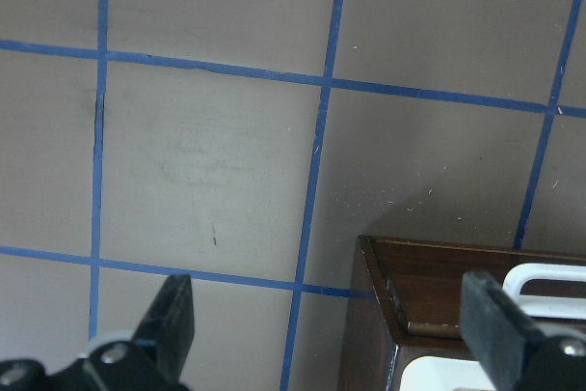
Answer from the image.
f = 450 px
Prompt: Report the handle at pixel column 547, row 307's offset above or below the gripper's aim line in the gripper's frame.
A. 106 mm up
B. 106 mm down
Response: B. 106 mm down

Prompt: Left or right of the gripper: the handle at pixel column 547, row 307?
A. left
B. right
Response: B. right

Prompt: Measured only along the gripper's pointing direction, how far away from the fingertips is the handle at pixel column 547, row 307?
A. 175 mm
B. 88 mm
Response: A. 175 mm

